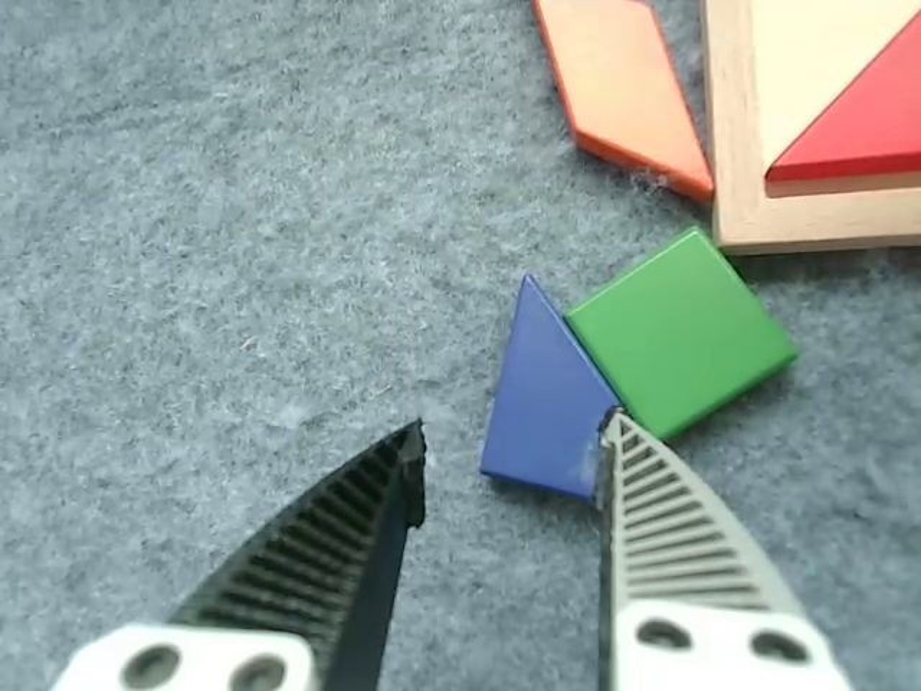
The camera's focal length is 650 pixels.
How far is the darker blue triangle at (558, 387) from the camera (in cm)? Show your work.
Real size ≈ 2.6 cm
Endpoints: (500, 373), (619, 402)
Apparent size = √((619 − 500)² + (402 − 373)²) = 122 px
Distance from the camera = focal length × real size ÷ apparent size = 650 × 2.6 ÷ 122 = 13.9 cm
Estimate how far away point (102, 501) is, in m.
0.176
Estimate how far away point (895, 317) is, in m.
0.137
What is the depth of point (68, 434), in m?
0.183
